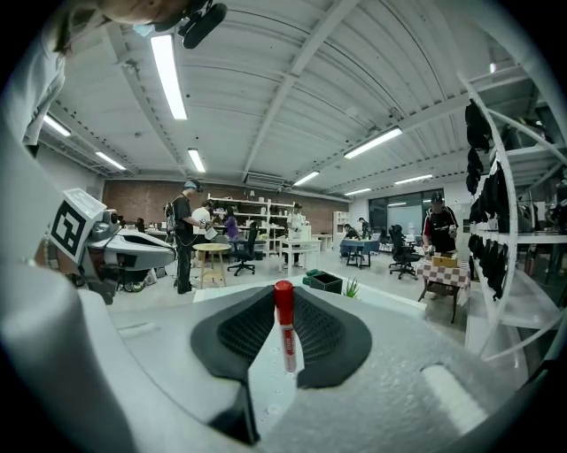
What's the camera depth reading for pixel (x=260, y=227)?
Answer:
14.3 feet
What's the depth of pixel (x=300, y=111) in this frame?
Answer:
5.7 feet
Out of pixel (x=322, y=134) and pixel (x=306, y=265), which is closer in?
Answer:
pixel (x=322, y=134)
camera to pixel (x=256, y=202) distance pls
Answer:
14.0 feet
Is it the case that pixel (x=225, y=233) is closer to the camera than pixel (x=262, y=105)? (yes/no)
Answer:
no
What's the length of the vector from pixel (x=256, y=202) to pixel (x=260, y=227)?
Answer:
2.8 feet
If I drew a straight line from pixel (x=322, y=134) to pixel (x=300, y=111), how long would it be?
Answer:
2.3 feet
